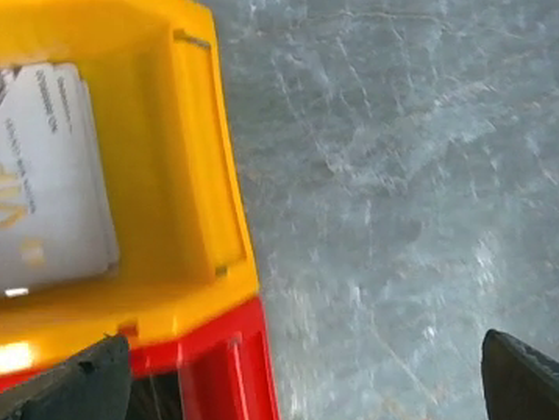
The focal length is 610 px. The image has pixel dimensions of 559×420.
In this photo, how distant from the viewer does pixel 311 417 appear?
0.304m

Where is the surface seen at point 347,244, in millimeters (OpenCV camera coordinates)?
(35, 18, 308)

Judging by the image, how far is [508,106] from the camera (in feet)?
1.087

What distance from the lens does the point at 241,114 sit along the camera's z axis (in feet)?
0.967

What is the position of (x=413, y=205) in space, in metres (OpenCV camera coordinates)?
(0.070, -0.002, 0.317)

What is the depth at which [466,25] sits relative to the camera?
32.4 cm

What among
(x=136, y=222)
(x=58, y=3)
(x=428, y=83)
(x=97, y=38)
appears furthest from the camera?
(x=428, y=83)

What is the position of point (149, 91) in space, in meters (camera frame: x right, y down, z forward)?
(-0.055, -0.049, 0.267)

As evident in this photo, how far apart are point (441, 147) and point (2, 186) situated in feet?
0.686

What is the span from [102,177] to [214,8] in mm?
93

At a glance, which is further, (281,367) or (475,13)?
(475,13)

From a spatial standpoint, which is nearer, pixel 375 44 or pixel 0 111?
pixel 0 111

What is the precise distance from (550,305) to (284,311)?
0.519ft

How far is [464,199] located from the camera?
325 millimetres

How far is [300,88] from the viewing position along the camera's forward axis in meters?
0.302

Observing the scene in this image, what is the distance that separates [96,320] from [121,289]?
5.5 cm

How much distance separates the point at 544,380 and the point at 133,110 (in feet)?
0.708

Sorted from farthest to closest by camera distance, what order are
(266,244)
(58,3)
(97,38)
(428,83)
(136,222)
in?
(428,83), (266,244), (136,222), (97,38), (58,3)

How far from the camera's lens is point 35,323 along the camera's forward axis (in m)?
0.213

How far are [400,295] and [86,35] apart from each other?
19.0cm

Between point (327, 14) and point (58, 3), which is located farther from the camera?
point (327, 14)

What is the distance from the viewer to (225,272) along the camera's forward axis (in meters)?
0.242

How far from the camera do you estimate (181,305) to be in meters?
0.213
